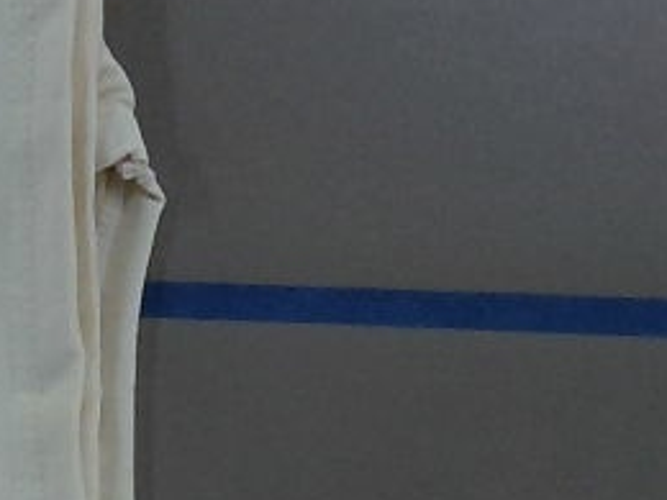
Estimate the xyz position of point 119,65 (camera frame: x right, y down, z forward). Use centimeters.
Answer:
(-5.7, -4.9, 32.3)

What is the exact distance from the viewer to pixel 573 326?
30.6cm

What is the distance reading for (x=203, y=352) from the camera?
311 millimetres

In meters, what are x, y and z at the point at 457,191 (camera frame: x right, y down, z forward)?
(0.032, -0.015, 0.314)

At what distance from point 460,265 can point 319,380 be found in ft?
0.156

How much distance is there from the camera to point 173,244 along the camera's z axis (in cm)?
31.5

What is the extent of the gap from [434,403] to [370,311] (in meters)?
0.029

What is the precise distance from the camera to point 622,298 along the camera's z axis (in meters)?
0.307

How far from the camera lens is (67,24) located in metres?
0.323

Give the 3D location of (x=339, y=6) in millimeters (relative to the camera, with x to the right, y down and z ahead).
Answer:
(2, -64, 322)

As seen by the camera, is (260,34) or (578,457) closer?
(578,457)

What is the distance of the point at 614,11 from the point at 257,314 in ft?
0.401

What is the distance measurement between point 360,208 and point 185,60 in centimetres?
6.2

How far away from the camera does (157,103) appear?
1.053 ft

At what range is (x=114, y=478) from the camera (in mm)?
307

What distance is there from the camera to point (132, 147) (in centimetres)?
31.6

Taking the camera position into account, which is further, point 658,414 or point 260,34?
point 260,34

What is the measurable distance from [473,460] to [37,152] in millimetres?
139

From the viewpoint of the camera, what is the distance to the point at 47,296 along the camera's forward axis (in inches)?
12.27

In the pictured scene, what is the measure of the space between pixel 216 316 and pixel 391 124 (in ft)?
0.224
